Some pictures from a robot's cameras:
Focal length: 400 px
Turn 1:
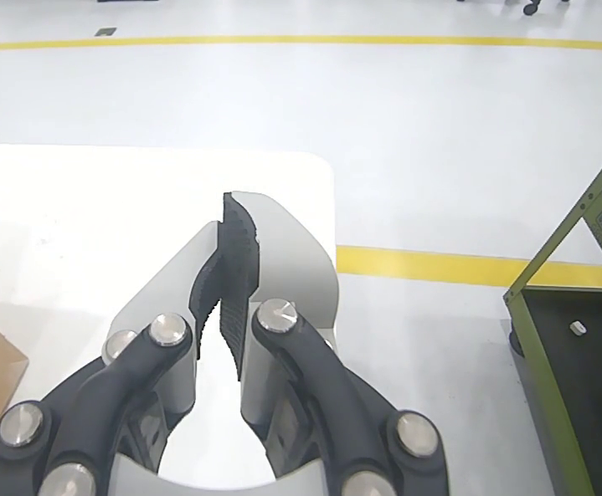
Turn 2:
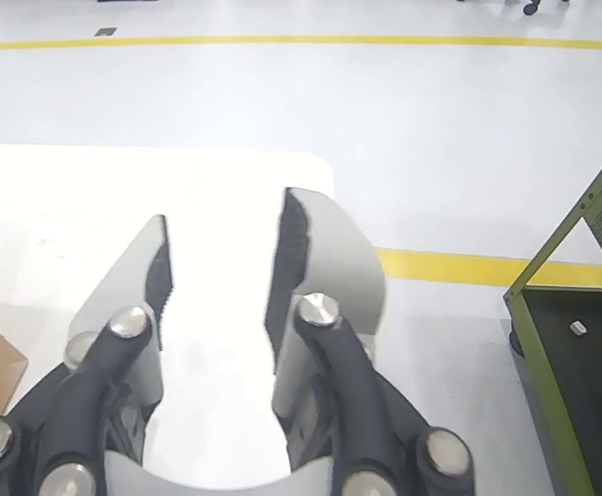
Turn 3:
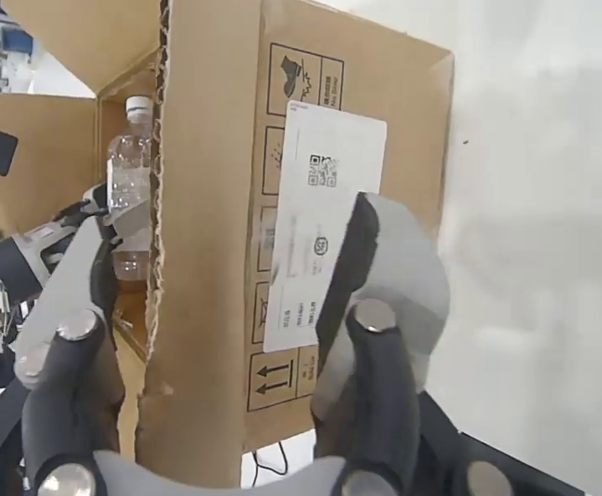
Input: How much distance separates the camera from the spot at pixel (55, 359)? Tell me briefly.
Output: Somewhere near 7 cm.
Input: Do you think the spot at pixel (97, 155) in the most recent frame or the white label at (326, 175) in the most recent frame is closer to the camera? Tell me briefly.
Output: The white label at (326, 175) in the most recent frame, I think.
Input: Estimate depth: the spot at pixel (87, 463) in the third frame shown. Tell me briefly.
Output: 6 cm or so.
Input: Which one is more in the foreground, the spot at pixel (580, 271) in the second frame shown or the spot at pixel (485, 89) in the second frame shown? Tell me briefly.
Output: The spot at pixel (580, 271) in the second frame shown is in front.
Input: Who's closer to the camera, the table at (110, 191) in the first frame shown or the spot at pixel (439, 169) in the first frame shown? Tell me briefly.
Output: The table at (110, 191) in the first frame shown is in front.
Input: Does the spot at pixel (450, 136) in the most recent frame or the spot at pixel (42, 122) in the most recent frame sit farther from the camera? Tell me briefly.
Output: Farther: the spot at pixel (42, 122) in the most recent frame
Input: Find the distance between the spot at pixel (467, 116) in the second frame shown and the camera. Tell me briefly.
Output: Somewhere near 147 cm.
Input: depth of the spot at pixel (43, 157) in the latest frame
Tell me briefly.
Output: About 36 cm from the camera.
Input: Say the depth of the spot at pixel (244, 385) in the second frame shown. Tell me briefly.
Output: Estimated at 31 cm.
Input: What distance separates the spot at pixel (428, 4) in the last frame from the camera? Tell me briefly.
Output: 28 cm.
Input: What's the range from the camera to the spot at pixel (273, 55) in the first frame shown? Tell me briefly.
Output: 166 cm, roughly.
